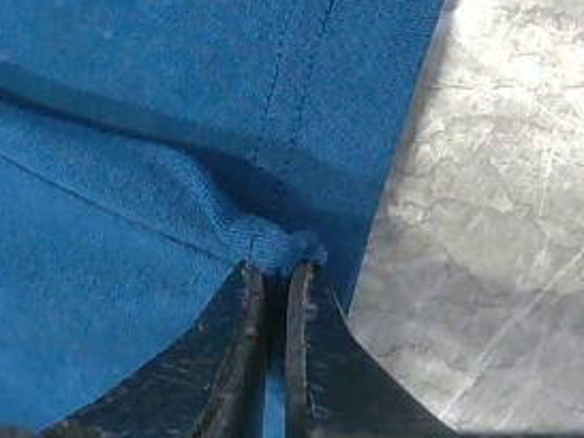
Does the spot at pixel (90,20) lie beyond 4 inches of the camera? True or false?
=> True.
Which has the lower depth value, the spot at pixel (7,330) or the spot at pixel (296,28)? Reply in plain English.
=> It looks like the spot at pixel (296,28) is nearer.
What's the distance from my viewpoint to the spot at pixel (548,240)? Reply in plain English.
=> The camera is 5.9 inches from the spot at pixel (548,240).
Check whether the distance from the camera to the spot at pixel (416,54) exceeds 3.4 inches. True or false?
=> True.
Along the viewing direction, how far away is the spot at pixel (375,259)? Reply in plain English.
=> Roughly 6.4 inches from the viewpoint.
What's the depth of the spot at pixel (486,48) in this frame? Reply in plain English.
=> That's 5.7 inches.
